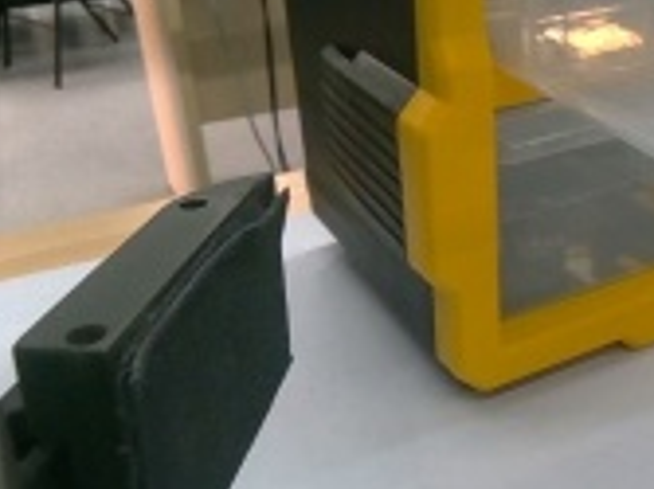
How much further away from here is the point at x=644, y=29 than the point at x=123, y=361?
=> 12.9 cm.
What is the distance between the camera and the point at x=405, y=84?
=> 27.0 cm.
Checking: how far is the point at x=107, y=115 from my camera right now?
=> 260.5 cm.
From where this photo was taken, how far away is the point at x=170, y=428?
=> 7.9 cm.
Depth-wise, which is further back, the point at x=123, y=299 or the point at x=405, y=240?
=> The point at x=405, y=240.
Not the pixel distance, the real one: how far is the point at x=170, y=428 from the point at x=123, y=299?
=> 1.2 cm.
